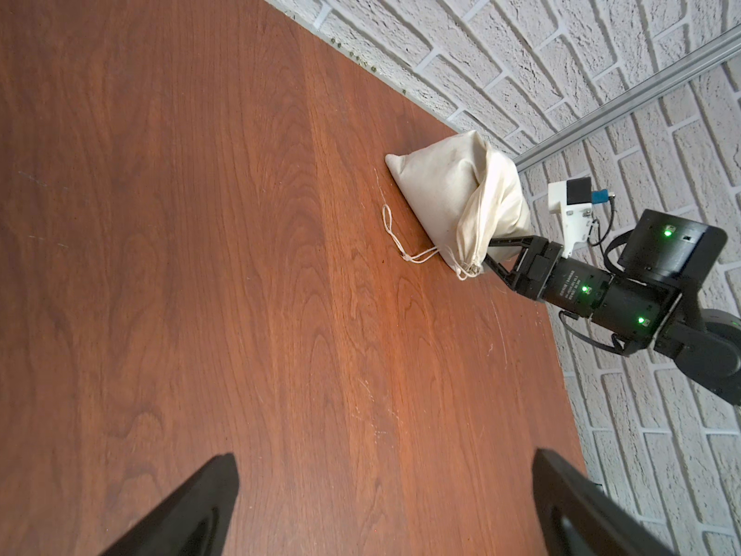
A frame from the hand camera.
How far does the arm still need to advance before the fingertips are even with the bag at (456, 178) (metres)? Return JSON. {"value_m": 0.343}
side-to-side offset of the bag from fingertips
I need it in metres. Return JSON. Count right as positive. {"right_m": 0.088}
